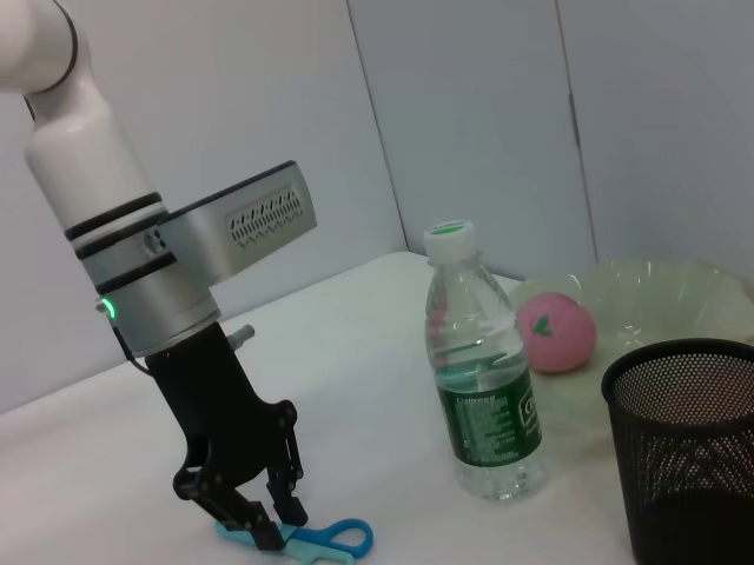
If a text caption were centered exactly between the bottle at (x=475, y=344) and the scissors, on which side of the caption would the bottle at (x=475, y=344) be: right or left?
right
Excluding the object nearer the right edge of the view, which one remains, the bottle at (x=475, y=344) or the scissors?
the scissors
